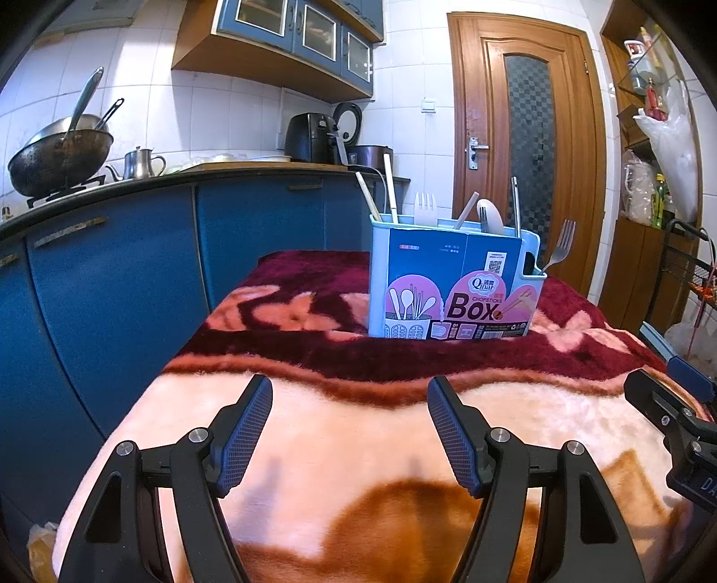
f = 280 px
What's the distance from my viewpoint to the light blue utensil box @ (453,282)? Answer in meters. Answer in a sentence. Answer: It's 0.232 metres away.
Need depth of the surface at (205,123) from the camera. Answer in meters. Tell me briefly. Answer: Maybe 0.838 metres.
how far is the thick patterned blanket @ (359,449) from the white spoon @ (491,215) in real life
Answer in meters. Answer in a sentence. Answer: The distance is about 0.263 metres.
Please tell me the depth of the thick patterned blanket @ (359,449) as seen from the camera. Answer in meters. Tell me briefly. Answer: Close to 0.147 metres.
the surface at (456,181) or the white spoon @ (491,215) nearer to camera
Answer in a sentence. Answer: The white spoon @ (491,215) is in front.
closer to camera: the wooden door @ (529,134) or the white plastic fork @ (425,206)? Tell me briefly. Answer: The white plastic fork, it seems.
